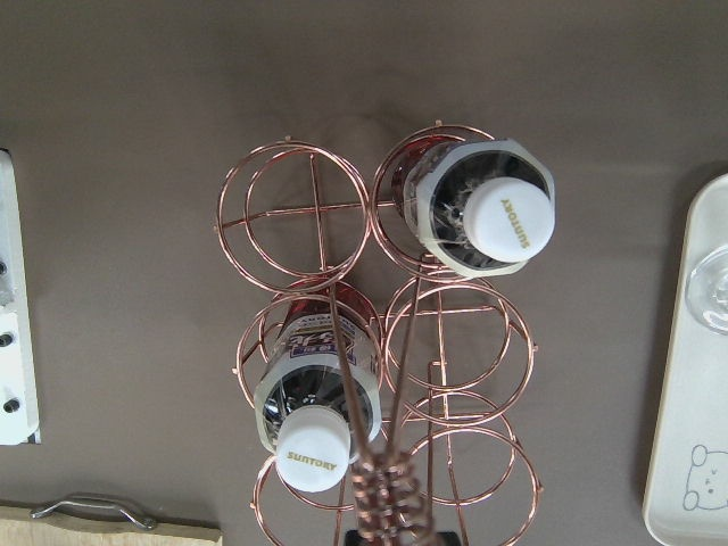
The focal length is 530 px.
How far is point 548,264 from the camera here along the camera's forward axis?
404mm

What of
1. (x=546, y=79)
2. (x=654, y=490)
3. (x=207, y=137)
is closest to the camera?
(x=546, y=79)

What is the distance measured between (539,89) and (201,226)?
27.5 cm

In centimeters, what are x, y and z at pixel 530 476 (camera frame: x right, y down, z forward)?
(13.9, 16.7, 44.2)

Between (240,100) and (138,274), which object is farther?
(138,274)

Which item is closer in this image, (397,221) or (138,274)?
(397,221)

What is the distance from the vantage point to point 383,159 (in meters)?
0.397

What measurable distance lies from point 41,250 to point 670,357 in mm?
510

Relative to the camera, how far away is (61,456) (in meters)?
0.476

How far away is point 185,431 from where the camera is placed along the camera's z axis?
46.0 centimetres

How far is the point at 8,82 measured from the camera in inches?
16.14

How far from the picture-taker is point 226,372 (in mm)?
445

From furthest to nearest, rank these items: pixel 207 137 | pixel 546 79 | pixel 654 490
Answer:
pixel 654 490 > pixel 207 137 > pixel 546 79

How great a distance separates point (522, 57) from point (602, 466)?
0.329 meters

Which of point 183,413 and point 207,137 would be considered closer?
point 207,137

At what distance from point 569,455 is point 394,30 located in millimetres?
360

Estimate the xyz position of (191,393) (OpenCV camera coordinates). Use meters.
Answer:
(-0.148, 0.100, 0.452)

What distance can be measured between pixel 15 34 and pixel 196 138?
15.9 centimetres

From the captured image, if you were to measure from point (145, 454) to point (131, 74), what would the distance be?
319 mm

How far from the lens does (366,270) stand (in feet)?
1.367

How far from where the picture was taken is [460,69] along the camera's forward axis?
0.380m

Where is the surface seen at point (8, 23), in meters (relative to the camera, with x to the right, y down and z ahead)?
(-0.272, -0.193, 0.400)

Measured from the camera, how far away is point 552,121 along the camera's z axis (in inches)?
15.05
